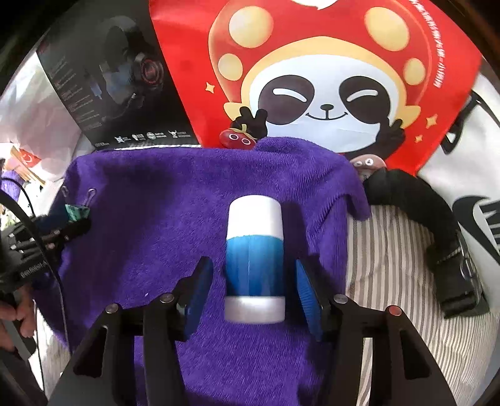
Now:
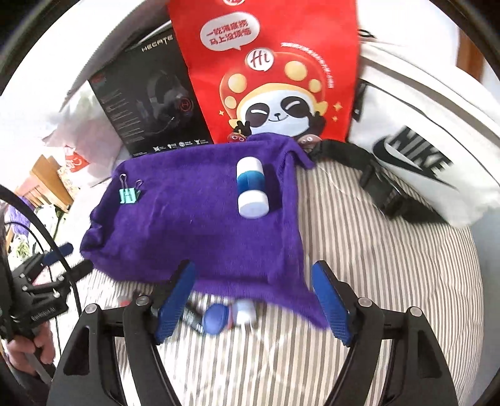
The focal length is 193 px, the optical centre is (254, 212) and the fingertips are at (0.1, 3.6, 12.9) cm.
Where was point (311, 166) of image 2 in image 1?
[367, 217]
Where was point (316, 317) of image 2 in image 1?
out of view
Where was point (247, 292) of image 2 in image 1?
out of view
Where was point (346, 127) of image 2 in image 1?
[427, 156]
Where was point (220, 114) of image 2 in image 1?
[207, 91]
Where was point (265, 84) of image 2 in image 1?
[315, 38]
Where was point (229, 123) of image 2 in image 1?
[225, 110]
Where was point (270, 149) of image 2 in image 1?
[302, 176]
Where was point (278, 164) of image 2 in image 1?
[313, 213]
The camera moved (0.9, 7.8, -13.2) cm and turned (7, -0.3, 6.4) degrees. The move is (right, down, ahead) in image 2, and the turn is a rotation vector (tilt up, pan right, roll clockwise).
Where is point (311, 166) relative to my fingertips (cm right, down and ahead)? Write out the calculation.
Match in image 1: (367, 217)
Lens distortion: significant, but it mostly cancels in the depth
Corrected for the turn = (367, 217) rotated by (-7, 0.3, -6.4) degrees = (370, 228)
Shift in y = 228 - 166 = 62 px
Pixels from centre = 228 - 212 = 16 px
Depth = (focal length * move down - pixels from centre * move ahead) / shift = (193 * 7.8 - 16 * (-13.2)) / 62 = (1505.4 - (-211.2)) / 62 = 1716.6 / 62 = 27.7 cm
Right of the camera ~ 8.7 cm
Down from the camera ~ -7.0 cm
From the fingertips = (right, down, depth) - fingertips = (8.7, -7.0, 27.7) - (0.1, 3.6, 12.9) = (8.6, -10.6, 14.8) cm
Between the fingers? no
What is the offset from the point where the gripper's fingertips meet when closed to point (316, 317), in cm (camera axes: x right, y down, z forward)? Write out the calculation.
Match in image 1: out of view, so can't triangulate
Depth ~ 15.3 cm
Right of the camera ~ 5.8 cm
Down from the camera ~ 9.8 cm
From the fingertips = (right, down, depth) - fingertips = (5.8, 9.8, 15.3) - (0.1, 3.6, 12.9) = (5.7, 6.2, 2.4) cm
Between the fingers? no
